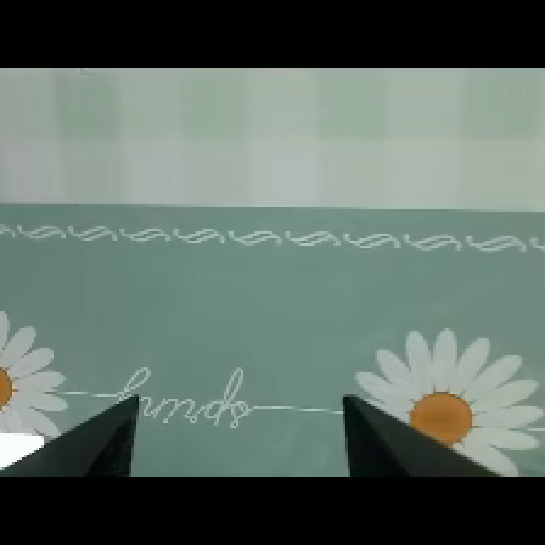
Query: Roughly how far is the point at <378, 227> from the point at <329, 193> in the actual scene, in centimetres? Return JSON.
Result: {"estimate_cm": 3.6}
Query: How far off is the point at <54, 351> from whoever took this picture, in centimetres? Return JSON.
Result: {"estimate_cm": 39.7}
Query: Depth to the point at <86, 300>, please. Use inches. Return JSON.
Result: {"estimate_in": 15.0}
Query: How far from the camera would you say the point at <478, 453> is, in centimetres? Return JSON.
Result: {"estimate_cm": 36.4}
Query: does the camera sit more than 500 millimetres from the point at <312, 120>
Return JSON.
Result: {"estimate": false}
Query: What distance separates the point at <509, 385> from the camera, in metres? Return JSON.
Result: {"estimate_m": 0.348}
